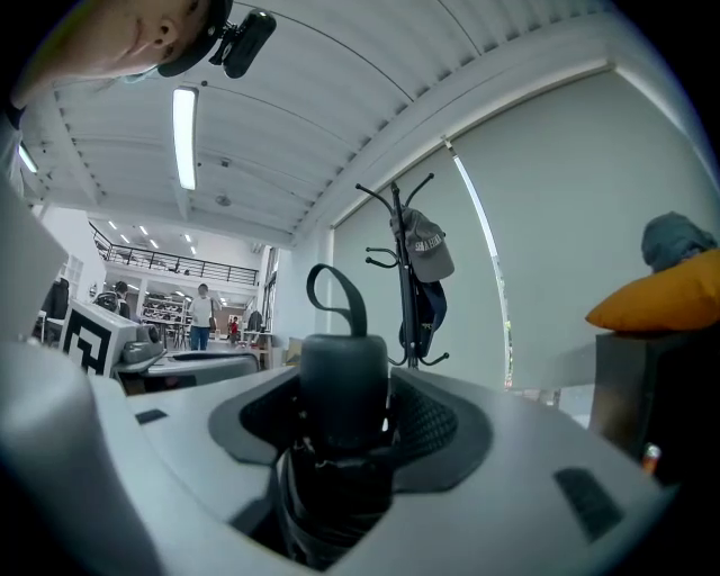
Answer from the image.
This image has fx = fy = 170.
Is the distance from the camera to the spot at (483, 357) greater than the distance to the spot at (324, 203)? Yes or no?
No
Is the distance from the camera to the spot at (277, 349) greater than the distance to the spot at (281, 270)? Yes or no?
No
Is the distance from the camera to the spot at (219, 164) greater than the distance to the spot at (488, 304)? Yes or no?
Yes
Determine whether the spot at (433, 188) is located at a distance greater than 2 m from the camera. Yes or no?
No
